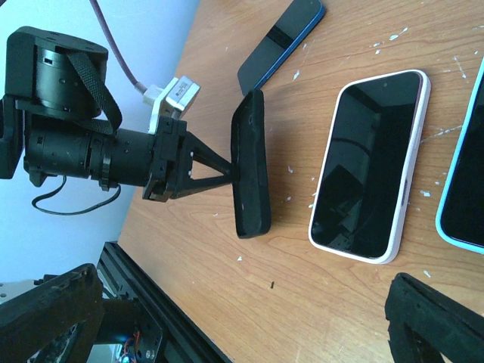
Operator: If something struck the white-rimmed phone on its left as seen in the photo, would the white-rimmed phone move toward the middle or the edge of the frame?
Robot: the edge
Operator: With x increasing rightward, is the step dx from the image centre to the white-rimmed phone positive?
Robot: yes
